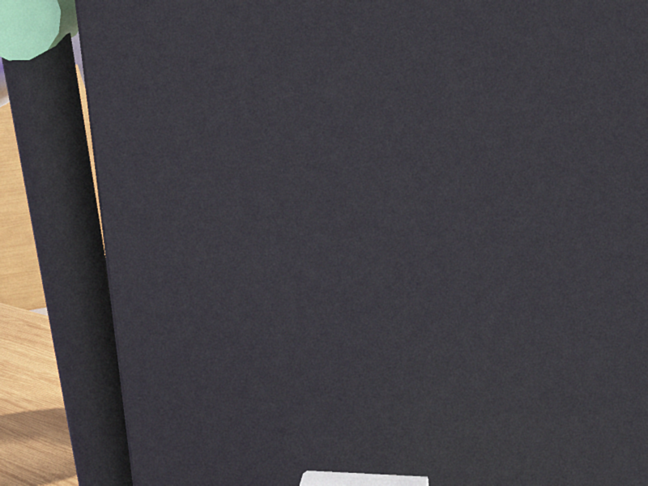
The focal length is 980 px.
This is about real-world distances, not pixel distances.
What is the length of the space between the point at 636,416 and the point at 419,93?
259 mm

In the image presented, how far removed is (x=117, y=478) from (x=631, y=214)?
0.609 metres

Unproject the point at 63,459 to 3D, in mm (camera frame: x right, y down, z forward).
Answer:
(-355, 295, 1336)

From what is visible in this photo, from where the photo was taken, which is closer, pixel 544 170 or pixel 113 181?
pixel 544 170

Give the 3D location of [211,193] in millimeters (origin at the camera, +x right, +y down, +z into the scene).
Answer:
(-87, -38, 762)

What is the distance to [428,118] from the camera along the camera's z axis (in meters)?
0.655

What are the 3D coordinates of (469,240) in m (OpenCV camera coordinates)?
(0.099, -0.002, 0.669)

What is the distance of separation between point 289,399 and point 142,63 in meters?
0.289

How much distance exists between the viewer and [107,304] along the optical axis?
944 millimetres

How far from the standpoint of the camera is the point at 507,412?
699 mm

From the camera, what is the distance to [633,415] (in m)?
0.653

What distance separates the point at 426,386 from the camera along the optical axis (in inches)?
28.52

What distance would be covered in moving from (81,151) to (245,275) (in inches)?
8.89

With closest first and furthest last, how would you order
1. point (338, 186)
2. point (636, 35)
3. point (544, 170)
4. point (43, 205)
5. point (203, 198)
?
point (636, 35) < point (544, 170) < point (338, 186) < point (203, 198) < point (43, 205)

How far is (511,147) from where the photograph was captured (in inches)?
24.96

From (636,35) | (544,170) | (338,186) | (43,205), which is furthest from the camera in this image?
(43,205)

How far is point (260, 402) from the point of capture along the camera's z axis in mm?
807

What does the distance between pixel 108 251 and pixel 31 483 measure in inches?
22.85

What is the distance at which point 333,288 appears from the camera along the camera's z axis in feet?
2.415

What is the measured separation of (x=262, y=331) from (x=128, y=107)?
0.207m

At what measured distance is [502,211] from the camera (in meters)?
0.651

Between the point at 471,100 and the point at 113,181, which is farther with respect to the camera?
the point at 113,181

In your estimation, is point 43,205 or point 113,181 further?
point 43,205
